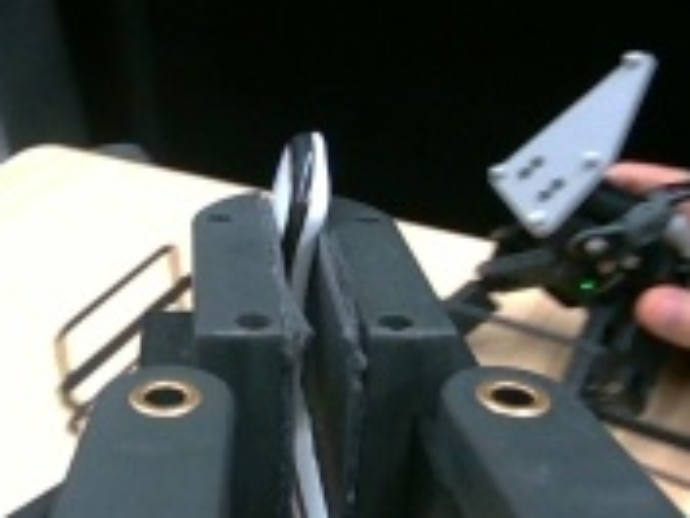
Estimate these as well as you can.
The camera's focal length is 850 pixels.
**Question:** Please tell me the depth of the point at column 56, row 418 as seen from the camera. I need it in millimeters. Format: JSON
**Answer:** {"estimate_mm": 437}

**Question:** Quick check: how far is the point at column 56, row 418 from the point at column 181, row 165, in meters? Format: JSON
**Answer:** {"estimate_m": 1.158}

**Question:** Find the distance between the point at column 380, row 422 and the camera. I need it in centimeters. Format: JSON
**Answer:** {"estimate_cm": 8.4}

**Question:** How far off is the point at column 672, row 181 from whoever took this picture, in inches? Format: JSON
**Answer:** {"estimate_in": 15.8}

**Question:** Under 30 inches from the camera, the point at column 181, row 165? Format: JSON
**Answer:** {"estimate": false}

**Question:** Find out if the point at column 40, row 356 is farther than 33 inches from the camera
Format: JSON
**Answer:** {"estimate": false}

